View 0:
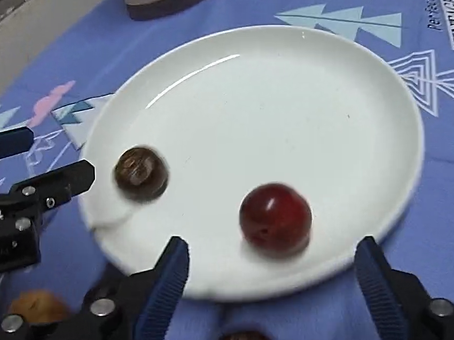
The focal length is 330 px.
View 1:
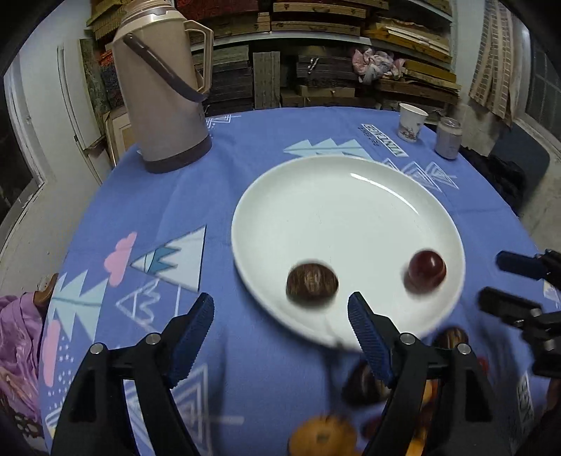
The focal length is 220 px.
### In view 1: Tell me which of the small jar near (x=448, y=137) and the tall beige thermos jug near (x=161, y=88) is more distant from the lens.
the small jar

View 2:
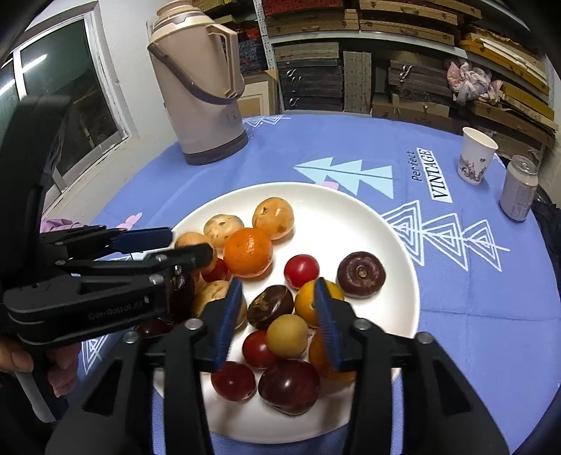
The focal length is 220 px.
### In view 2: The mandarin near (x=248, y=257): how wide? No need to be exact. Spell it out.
two inches

